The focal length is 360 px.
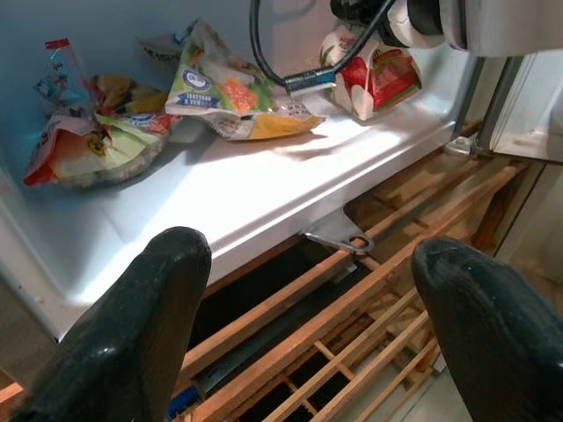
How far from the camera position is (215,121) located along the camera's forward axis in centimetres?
26.4

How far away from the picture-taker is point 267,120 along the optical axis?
0.913ft

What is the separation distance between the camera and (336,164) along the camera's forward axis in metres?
0.285

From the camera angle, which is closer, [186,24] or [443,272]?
[443,272]

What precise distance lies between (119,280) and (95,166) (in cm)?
19.7

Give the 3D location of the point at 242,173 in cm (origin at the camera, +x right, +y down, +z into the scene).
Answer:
(-3.2, -2.8, 27.2)

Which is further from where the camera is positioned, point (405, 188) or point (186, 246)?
point (405, 188)

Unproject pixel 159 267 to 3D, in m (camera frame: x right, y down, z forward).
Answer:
(-0.025, 0.012, 0.072)

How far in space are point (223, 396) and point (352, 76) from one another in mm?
268

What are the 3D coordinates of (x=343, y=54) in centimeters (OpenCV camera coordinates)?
(5.1, -13.3, 30.5)

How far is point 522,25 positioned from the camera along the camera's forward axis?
0.603ft

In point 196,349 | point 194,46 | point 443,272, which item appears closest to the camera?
point 443,272

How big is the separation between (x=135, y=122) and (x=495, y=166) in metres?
0.344

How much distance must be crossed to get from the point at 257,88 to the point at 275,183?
0.079m

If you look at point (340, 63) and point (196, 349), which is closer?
point (196, 349)

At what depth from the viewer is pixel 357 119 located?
1.110ft

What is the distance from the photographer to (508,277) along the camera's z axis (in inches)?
2.69

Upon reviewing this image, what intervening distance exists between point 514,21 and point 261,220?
0.589 ft

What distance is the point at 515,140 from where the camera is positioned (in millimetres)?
324

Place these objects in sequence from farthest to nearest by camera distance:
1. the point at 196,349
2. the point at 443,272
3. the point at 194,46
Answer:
1. the point at 194,46
2. the point at 196,349
3. the point at 443,272

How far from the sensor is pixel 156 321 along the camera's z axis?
65 mm

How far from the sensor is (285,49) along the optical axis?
413 millimetres

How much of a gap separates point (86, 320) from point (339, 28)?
320mm
